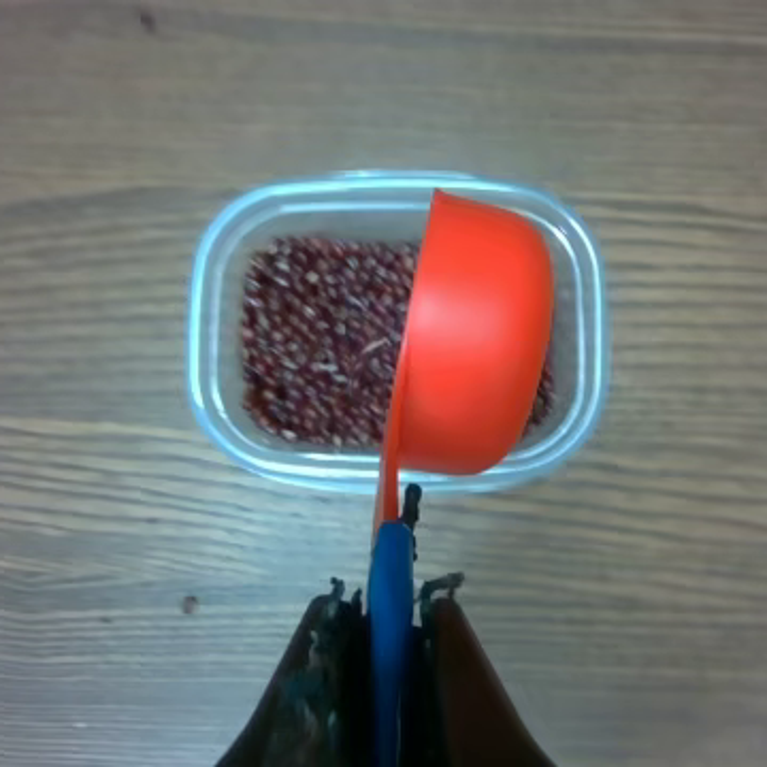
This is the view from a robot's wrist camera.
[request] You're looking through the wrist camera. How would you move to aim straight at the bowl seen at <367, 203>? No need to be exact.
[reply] 17 mm left, 21 mm up
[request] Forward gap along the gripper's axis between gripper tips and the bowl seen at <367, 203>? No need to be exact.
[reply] roughly 205 mm
